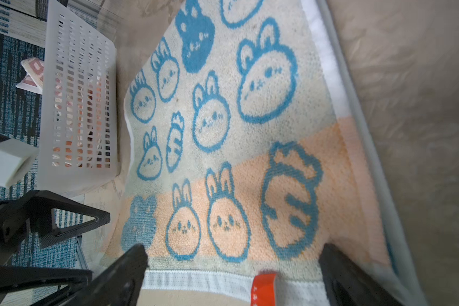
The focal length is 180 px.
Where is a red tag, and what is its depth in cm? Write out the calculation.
Position in the image: (264, 290)
Edge pixels: (251, 294), (275, 294)
Size in the image = 275 - 251 = 24 px
Physical size ≈ 1.4 cm
Depth = focal length * physical size / size in the image = 180 * 1.4 / 24 = 10.5 cm
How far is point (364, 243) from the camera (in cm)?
8.5
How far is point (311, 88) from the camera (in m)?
0.103
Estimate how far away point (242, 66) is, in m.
0.137
